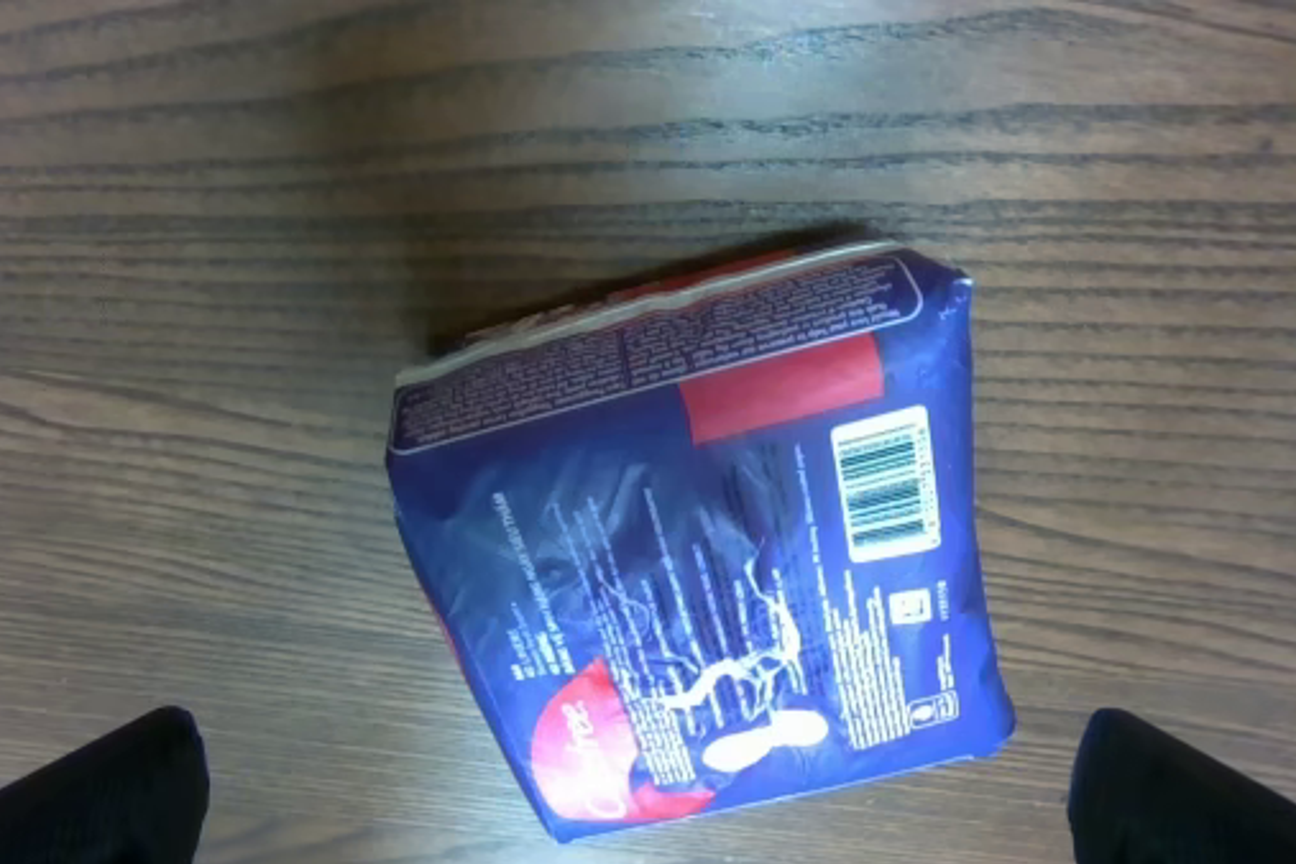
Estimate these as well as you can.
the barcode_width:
19mm.
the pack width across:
115mm.
